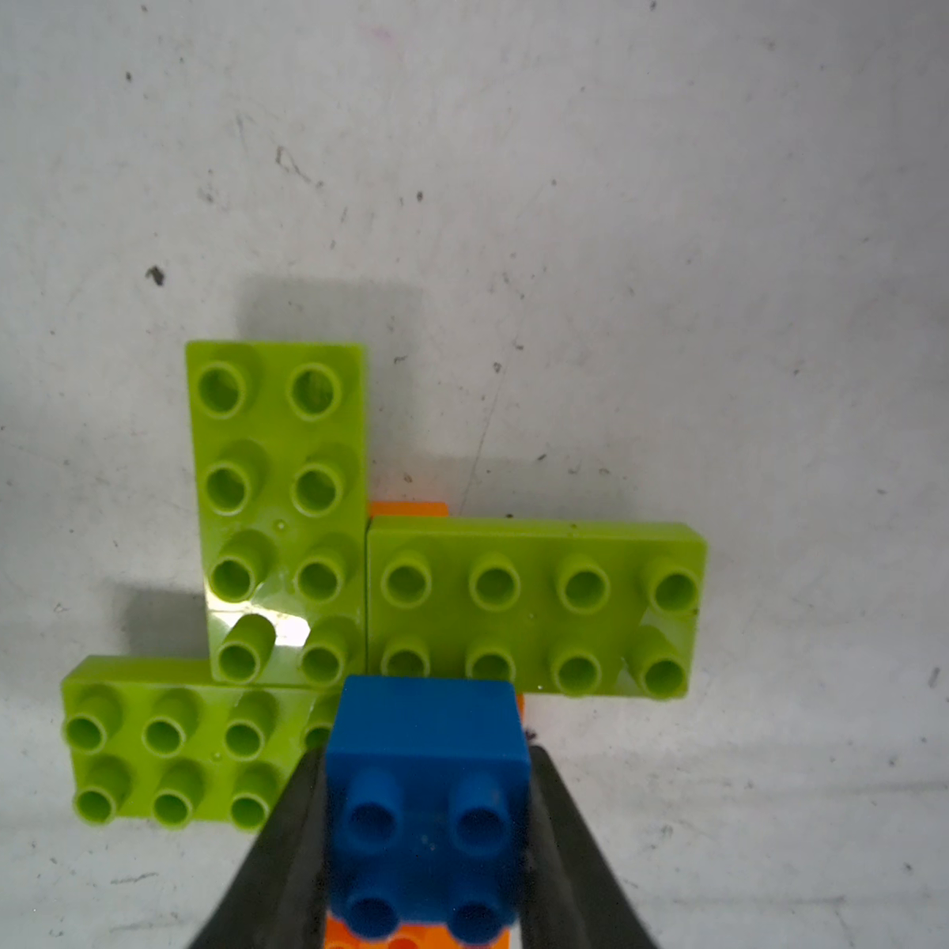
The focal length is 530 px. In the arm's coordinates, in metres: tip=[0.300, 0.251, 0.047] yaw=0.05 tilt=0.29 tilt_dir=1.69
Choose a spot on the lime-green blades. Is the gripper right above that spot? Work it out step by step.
Lime-green blades: pixel (280, 493)
Where the gripper would land: (434, 778)
Gap right in the picture ≈ -0.030 m
Gap up in the picture ≈ 0.047 m
Picture right, in the arm's axes = (cos(yaw), sin(yaw)) = (cos(0.05), sin(0.05)) = (0.999, 0.050)
Picture up, in the arm's axes = (-sin(yaw), cos(yaw)) = (-0.050, 0.999)
Move = gap right · picture right + gap up · picture up = -0.030 · (0.999, 0.050) + 0.047 · (-0.050, 0.999) = (-0.032, 0.045) m
New position = tip + move = (0.300, 0.251) + (-0.032, 0.045) = (0.268, 0.296) m
Length of the move = √((-0.032)² + 0.045²) = 0.055 m
Lined up (within 0.02 m)? 0.055 ≥ 0.02, so no
